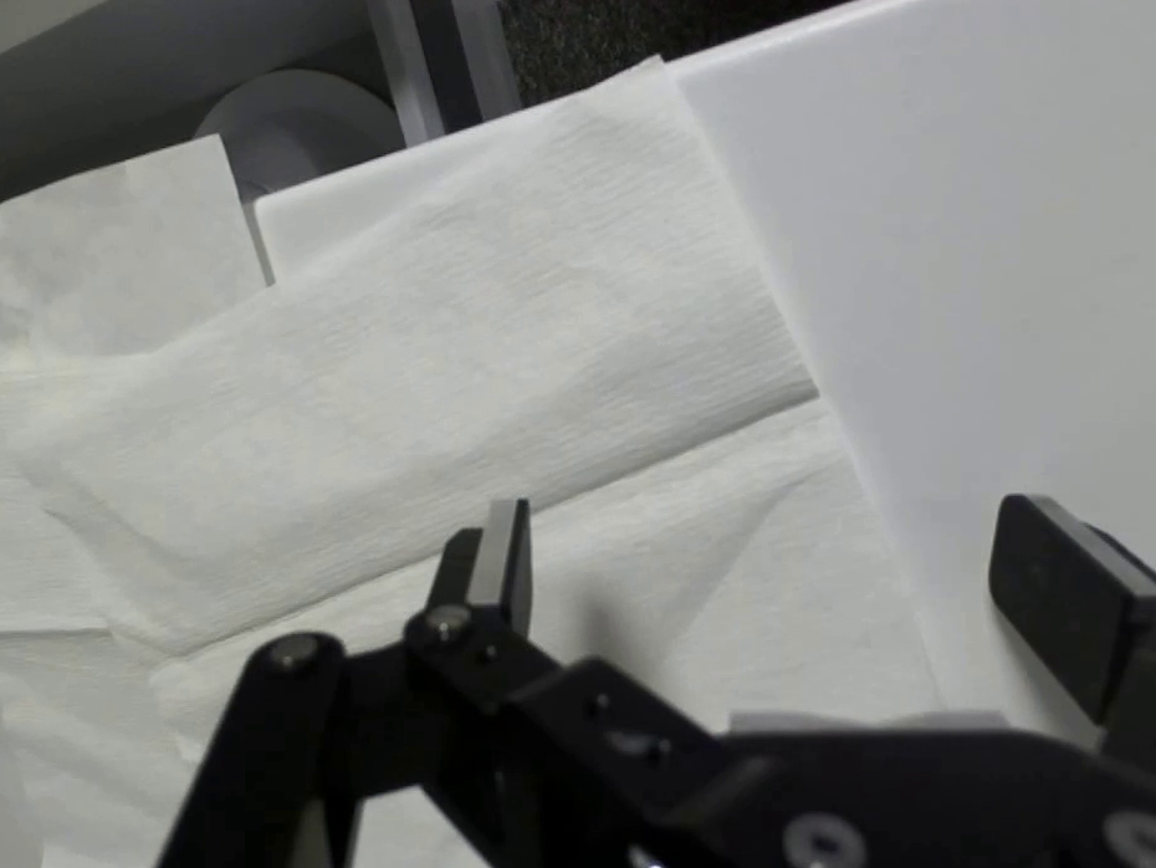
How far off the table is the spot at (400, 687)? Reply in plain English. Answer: It's 8.0 centimeters up.
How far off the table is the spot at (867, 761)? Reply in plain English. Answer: It's 9.1 centimeters up.
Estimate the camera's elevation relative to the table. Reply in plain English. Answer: The camera is at 16.6 centimeters.
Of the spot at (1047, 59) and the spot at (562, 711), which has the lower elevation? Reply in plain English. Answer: The spot at (1047, 59) is lower.
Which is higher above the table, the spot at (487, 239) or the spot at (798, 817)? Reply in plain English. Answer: The spot at (798, 817) is higher.
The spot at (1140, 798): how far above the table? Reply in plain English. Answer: Its height is 9.1 centimeters.
